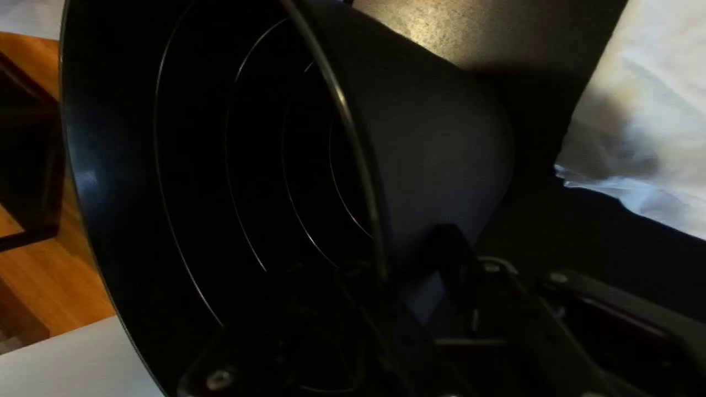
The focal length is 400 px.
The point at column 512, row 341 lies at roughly 0.09 metres from the camera.
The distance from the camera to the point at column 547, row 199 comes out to 0.39 metres.
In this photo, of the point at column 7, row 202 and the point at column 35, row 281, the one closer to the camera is the point at column 7, row 202.
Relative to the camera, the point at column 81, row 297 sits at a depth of 2.19 metres.
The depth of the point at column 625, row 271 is 0.37 metres.
